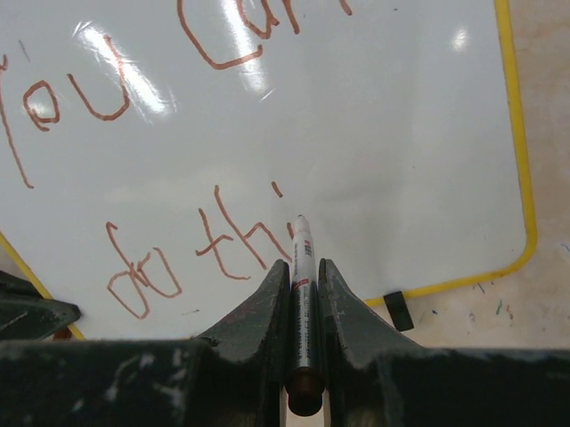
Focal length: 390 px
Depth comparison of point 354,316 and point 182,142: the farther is point 182,142.
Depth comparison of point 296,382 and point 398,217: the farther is point 398,217.
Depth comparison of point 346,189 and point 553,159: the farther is point 553,159.
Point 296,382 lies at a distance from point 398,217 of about 16.4 centimeters.
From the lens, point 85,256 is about 28.7 centimeters away.
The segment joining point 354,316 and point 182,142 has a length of 17.6 centimeters.
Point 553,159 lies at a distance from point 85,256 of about 36.0 centimeters.
